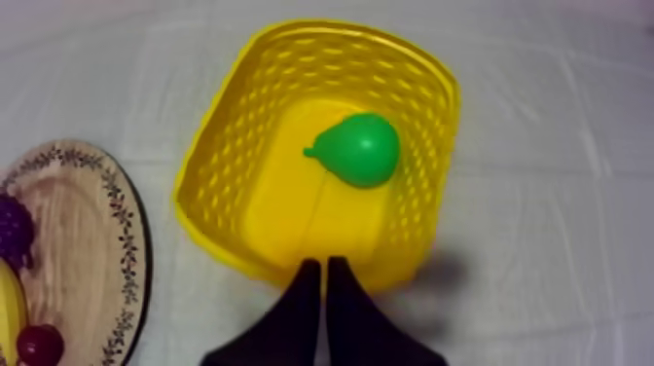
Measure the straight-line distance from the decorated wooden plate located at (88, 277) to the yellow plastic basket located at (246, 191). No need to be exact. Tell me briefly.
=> Roughly 196 mm in a straight line.
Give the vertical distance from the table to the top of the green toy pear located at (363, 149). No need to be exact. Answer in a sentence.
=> Its top is 49 mm up.
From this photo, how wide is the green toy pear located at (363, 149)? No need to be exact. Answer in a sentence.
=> It's about 68 mm across.
